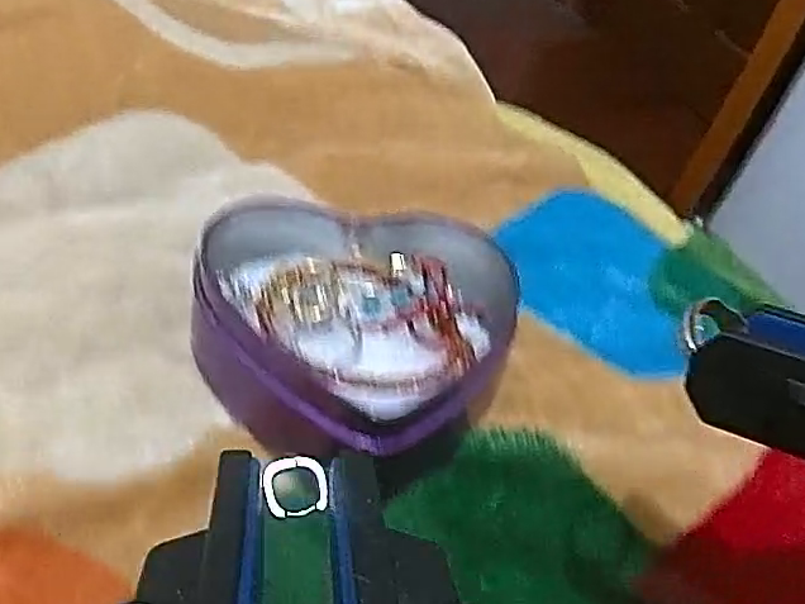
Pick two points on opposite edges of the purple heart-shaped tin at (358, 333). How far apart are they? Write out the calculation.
True size ≈ 9.1 cm
Opposite edges: (193, 318), (509, 348)
Size in pixels = √((509 - 193)² + (348 - 318)²) = 317 px
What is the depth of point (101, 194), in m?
0.282
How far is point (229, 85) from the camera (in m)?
0.336
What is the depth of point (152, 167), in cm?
29.5
